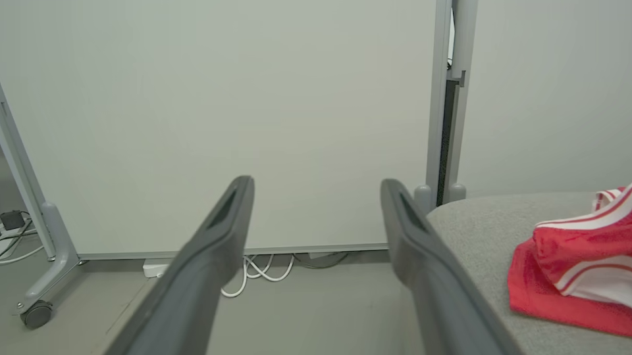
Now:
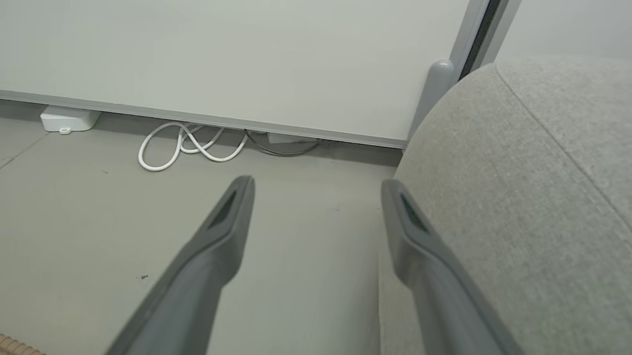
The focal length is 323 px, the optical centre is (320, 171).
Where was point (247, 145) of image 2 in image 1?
[295, 264]
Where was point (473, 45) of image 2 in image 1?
[440, 172]
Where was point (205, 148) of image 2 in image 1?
[264, 271]
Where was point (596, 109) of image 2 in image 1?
[471, 245]
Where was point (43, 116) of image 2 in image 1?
[145, 267]
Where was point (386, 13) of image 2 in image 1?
[375, 165]
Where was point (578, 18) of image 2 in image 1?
[503, 143]
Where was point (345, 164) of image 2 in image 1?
[370, 266]
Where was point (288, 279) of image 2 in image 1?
out of view
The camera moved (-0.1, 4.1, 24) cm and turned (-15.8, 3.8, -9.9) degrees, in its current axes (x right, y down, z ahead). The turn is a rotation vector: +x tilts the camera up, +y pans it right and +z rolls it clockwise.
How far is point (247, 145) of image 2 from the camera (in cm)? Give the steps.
Match in image 1: (295, 264)
Lens distortion: small
Without the rotation = (295, 264) rotated by (15.8, -3.8, 9.9) degrees = (267, 166)
Disparity in y = 166 - 145 = 21 px
Pixels from centre = 166 - 171 = -5 px
Depth = (focal length · move down - pixels from centre · move ahead) / disparity = (323 · 4.1 - (-5) · 24) / 21 = (1324.3 - (-120)) / 21 = 1444.3 / 21 = 68.8 cm
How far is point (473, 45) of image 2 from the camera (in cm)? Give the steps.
Match in image 1: (440, 172)
Lens distortion: small
Without the rotation = (440, 172) rotated by (15.8, -3.8, 9.9) degrees = (425, 102)
Disparity in y = 102 - 45 = 57 px
Pixels from centre = 102 - 171 = -69 px
Depth = (focal length · move down - pixels from centre · move ahead) / disparity = (323 · 4.1 - (-69) · 24) / 57 = (1324.3 - (-1656)) / 57 = 2980.3 / 57 = 52.3 cm
